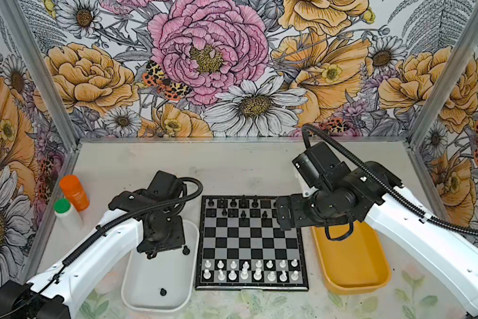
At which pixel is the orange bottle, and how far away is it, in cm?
(73, 189), 100.2 cm
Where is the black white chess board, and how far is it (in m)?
(243, 242), 0.970 m
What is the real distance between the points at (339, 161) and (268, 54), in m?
0.559
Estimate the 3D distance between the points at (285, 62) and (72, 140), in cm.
77.0
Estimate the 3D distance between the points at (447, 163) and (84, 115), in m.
1.184
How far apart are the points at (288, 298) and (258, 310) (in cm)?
8.0
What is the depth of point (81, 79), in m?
1.101
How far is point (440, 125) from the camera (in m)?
1.157
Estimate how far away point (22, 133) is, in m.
0.997
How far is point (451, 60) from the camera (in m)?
1.045
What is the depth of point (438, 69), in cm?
108.3
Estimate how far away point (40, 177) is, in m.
1.090
